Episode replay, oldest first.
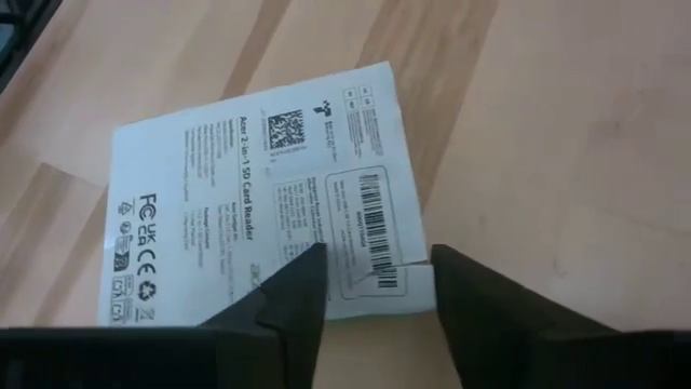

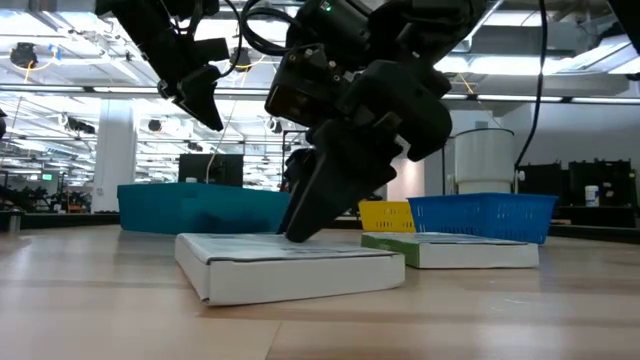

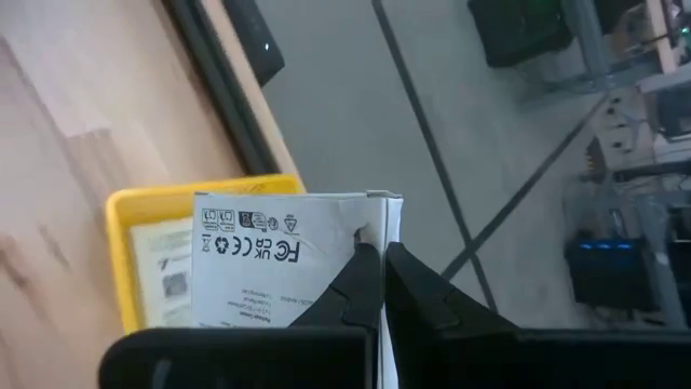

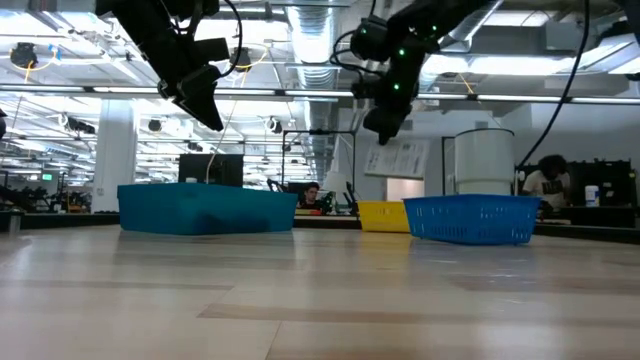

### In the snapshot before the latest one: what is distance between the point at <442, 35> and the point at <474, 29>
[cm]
39.6 centimeters

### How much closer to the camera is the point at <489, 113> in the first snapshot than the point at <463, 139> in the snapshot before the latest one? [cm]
188.7 centimeters

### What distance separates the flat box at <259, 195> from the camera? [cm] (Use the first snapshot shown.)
11.8 centimeters

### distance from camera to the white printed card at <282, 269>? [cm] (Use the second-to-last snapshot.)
11.9 centimeters

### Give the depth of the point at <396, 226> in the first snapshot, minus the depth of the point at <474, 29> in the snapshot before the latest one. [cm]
-212.9 centimeters

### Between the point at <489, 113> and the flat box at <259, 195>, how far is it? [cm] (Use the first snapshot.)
8.7 centimeters

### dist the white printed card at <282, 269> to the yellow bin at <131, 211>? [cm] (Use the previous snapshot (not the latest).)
12.4 centimeters

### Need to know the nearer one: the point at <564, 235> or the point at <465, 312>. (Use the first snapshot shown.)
The point at <465, 312>

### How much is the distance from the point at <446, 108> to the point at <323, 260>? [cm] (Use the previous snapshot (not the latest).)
197.4 centimeters

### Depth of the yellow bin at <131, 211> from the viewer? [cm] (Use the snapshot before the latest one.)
19.3 centimeters

